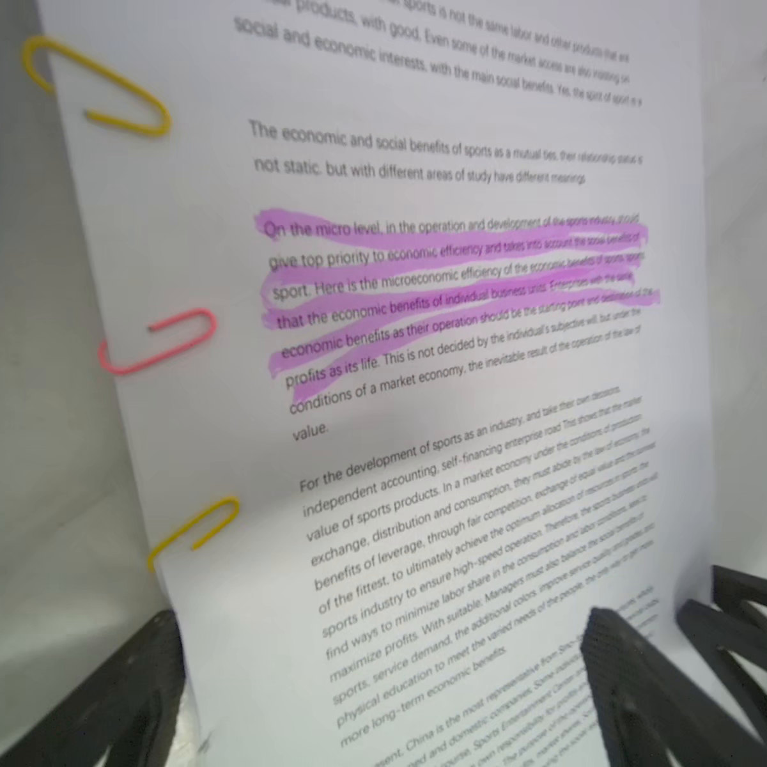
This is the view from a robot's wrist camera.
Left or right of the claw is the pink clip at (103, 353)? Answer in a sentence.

Relative to the end effector, the pink clip at (103, 353) falls on the left.

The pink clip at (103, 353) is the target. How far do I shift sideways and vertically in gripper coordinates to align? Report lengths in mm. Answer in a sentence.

The in-plane displacement from the gripper axis to the pink clip at (103, 353) amounts to 54 millimeters left and 55 millimeters up.

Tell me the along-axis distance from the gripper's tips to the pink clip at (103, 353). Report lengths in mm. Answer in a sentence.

In the gripper's forward direction, the gap from the tips to the pink clip at (103, 353) measures 17 millimeters.

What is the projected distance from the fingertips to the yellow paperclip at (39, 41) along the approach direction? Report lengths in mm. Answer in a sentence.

Looking down the gripper's axis, the fingertips are behind the yellow paperclip at (39, 41) by 32 millimeters.

